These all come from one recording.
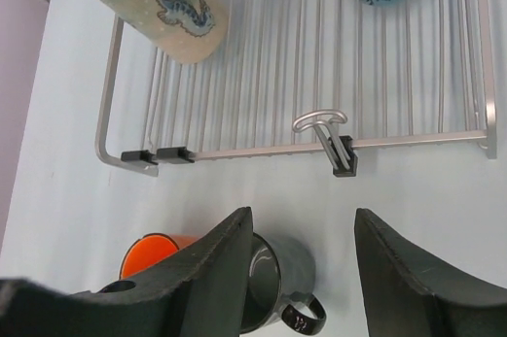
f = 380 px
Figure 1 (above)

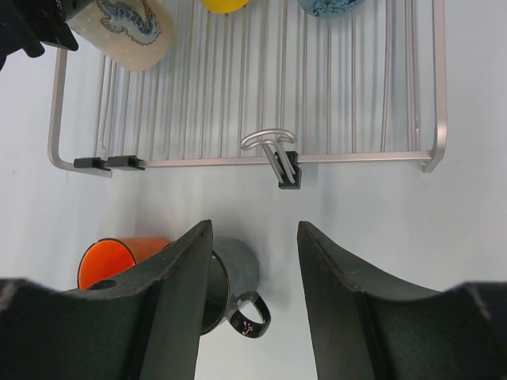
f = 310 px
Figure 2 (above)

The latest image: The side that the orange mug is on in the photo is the left.
